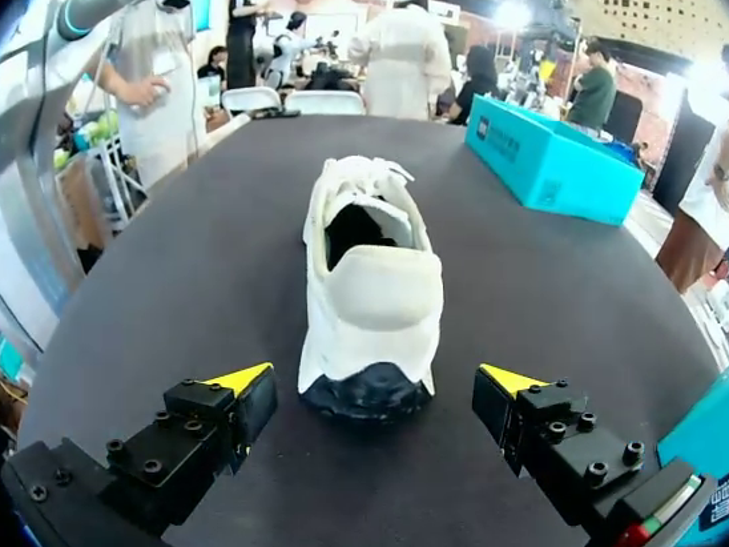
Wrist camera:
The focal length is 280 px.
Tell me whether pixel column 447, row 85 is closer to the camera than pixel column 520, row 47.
Yes
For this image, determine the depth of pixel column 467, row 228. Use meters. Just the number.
0.3
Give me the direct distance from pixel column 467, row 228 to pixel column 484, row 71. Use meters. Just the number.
1.7
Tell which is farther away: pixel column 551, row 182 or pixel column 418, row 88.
pixel column 418, row 88
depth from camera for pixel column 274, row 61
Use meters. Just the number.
2.3
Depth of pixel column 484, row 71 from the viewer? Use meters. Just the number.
1.4
